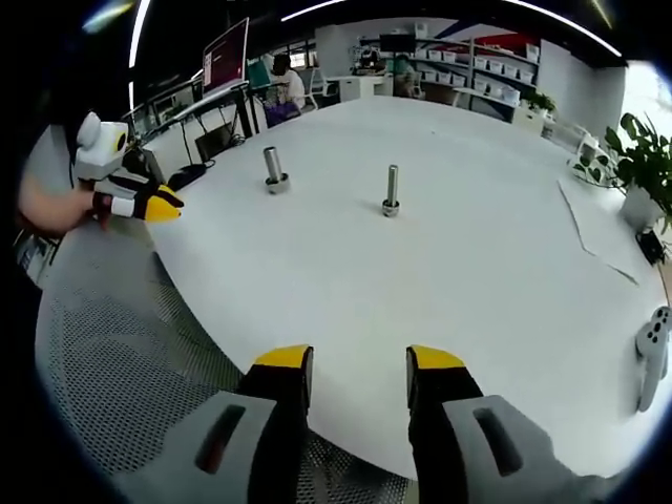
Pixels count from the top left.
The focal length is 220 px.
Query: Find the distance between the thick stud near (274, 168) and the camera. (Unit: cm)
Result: About 28.7 centimetres
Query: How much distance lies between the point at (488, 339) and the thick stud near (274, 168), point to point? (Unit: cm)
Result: About 32.3 centimetres
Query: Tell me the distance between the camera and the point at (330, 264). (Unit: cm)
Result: About 21.1 centimetres
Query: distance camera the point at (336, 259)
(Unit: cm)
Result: About 21.4 centimetres
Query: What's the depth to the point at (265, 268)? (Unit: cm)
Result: About 21.3 centimetres
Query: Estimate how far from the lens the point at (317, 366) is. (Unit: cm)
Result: About 14.5 centimetres
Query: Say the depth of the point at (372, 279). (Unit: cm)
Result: About 19.5 centimetres
